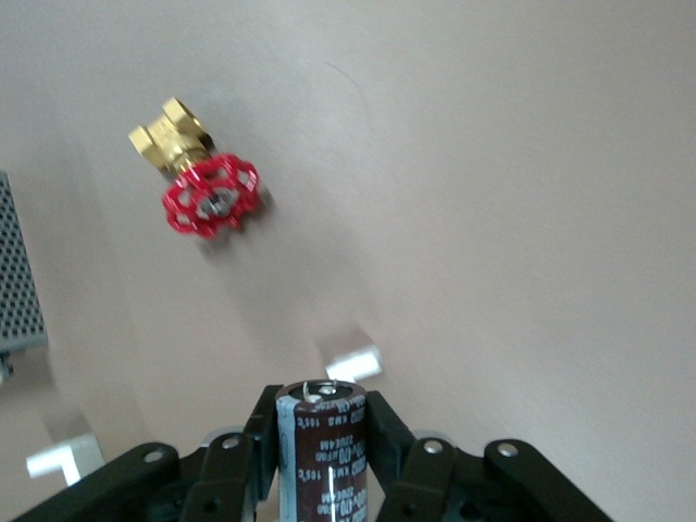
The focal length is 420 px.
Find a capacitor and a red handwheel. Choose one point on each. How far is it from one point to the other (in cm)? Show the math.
Capacitor: at (322, 424), depth ≈ 12.4 cm
Red handwheel: at (211, 195), depth ≈ 20.5 cm
Difference across the image ≈ 10.1 cm
Depth difference = 20.5 - 12.4 = 8.1 cm
Total distance = √(difference across the image² + depth difference²) = √(10.1² + 8.1²) = 12.9 cm
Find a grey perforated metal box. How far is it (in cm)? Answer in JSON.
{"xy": [23, 328], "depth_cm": 23.7}
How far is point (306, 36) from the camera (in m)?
0.241
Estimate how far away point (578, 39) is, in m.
0.230
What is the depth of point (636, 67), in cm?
22.8
